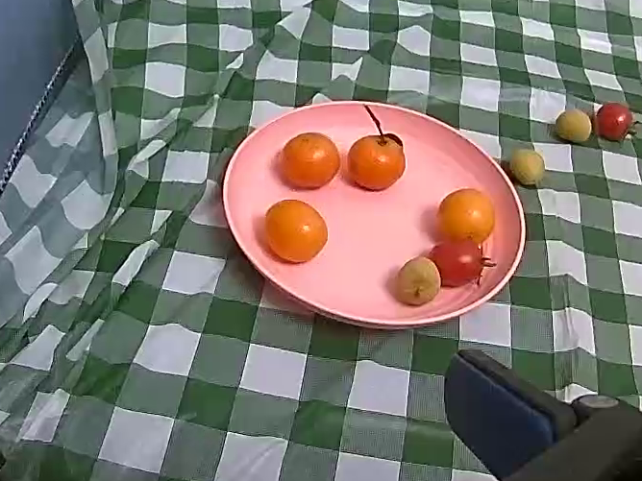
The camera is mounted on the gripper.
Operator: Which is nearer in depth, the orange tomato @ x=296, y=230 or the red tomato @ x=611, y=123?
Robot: The orange tomato is in front.
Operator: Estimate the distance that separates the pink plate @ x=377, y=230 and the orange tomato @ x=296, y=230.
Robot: Approximately 6.5 centimetres.
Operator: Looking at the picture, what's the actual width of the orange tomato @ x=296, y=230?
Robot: It measures about 3.9 centimetres.
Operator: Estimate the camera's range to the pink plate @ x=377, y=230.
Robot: Somewhere near 45.5 centimetres.
